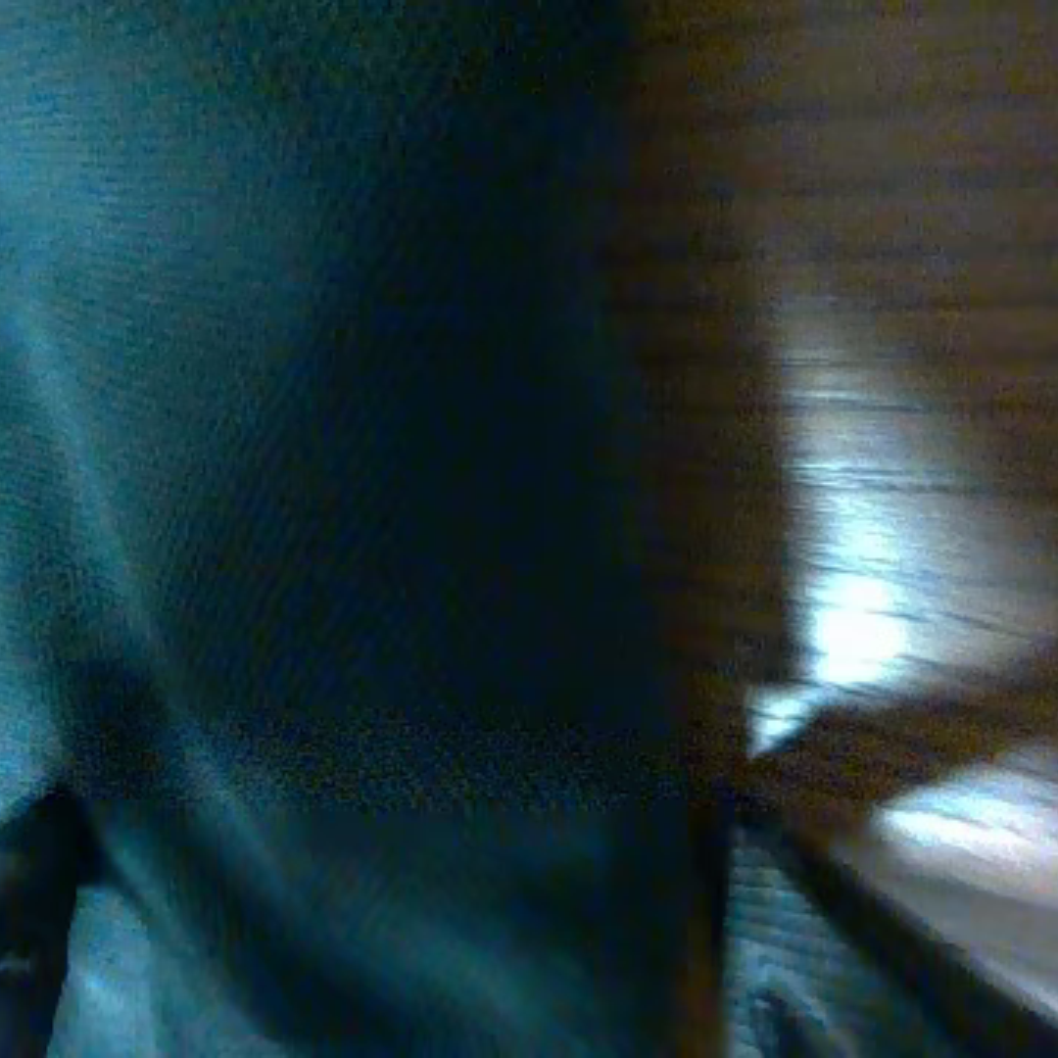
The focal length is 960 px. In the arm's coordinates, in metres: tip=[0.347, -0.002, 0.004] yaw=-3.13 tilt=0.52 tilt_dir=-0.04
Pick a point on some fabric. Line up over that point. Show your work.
Fabric: pixel (48, 392)
Spot straight below the gripper: (395, 874)
Gap right in the image: about -0.032 m
Gap up in the image: about 0.046 m
Image right, in the arm's axes = (cos(yaw), sin(yaw)) = (cos(-3.13), sin(-3.13)) = (-1.000, -0.012)
Image up, in the arm's axes = (-sin(yaw), cos(yaw)) = (0.012, -1.000)
Move = gap right * image right + gap up * image up = -0.032 * (-1.000, -0.012) + 0.046 * (0.012, -1.000) = (0.033, -0.046) m
Goal = tip + move = (0.347, -0.002) + (0.033, -0.046) = (0.380, -0.048) m
Length of the move = sqrt(0.033^2 + (-0.046)^2) = 0.057 m
Lined up before moving (within 0.02 m)? 0.057 >= 0.02, so no
